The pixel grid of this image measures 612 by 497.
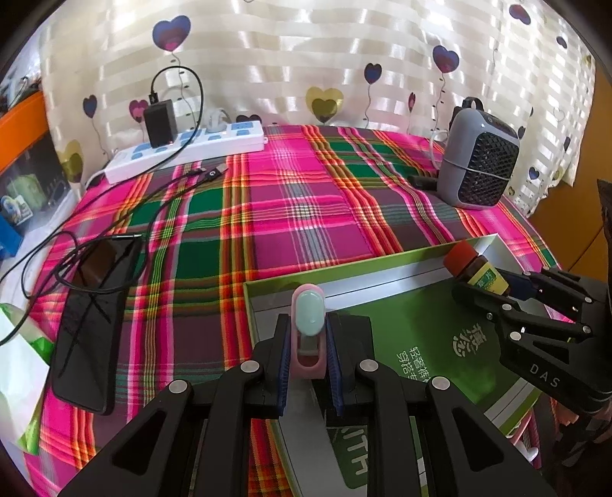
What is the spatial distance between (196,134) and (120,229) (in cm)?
18.7

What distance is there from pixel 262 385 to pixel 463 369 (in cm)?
14.7

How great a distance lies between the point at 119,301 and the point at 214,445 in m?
0.157

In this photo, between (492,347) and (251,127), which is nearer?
(492,347)

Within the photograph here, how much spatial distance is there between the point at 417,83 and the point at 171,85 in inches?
17.92

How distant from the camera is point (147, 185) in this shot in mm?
247

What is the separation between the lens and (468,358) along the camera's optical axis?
0.444 ft

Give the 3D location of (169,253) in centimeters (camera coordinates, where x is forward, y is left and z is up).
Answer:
(17.9, 11.7, 0.6)

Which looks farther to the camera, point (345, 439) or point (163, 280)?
point (163, 280)

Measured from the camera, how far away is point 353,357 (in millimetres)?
83

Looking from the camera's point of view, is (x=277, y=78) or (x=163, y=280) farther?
(x=277, y=78)

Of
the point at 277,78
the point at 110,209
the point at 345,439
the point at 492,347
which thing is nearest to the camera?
the point at 345,439

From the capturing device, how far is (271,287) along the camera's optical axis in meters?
0.137

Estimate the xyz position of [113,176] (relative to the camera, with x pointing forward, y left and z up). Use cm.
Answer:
(24.6, 28.2, 12.2)

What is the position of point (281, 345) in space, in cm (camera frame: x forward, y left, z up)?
(8.9, 0.9, -3.4)

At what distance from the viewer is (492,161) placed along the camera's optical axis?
0.194m

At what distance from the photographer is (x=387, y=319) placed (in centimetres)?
15.4

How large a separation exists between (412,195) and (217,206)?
218mm

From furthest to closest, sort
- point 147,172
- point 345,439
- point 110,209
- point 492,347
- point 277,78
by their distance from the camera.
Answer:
point 277,78
point 147,172
point 110,209
point 492,347
point 345,439

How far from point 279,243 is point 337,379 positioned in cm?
13.7

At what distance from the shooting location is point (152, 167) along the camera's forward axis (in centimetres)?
25.8

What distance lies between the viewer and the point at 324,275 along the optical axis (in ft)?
0.468

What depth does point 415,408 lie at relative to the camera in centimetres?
6.1
